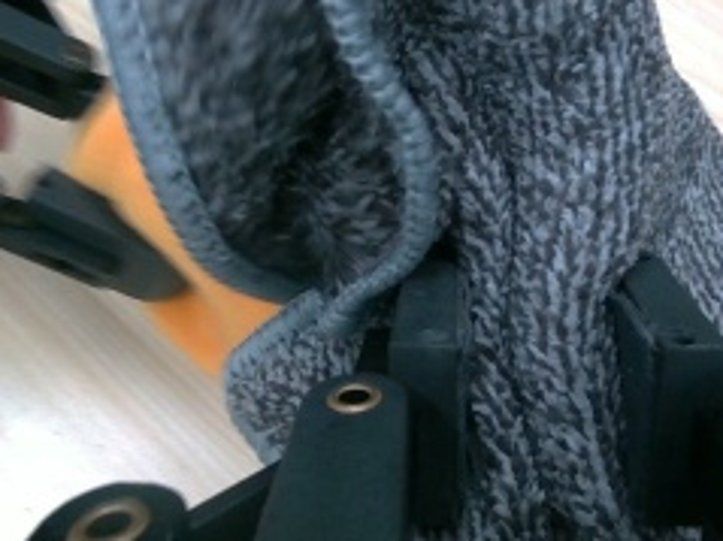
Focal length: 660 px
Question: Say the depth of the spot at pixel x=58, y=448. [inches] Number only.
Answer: 8.3

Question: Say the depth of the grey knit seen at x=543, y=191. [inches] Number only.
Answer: 3.2

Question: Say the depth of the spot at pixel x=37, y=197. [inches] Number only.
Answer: 6.3

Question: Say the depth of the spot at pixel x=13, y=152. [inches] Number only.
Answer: 10.1

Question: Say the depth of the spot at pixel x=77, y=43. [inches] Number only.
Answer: 7.2

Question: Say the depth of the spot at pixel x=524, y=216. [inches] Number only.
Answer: 3.3

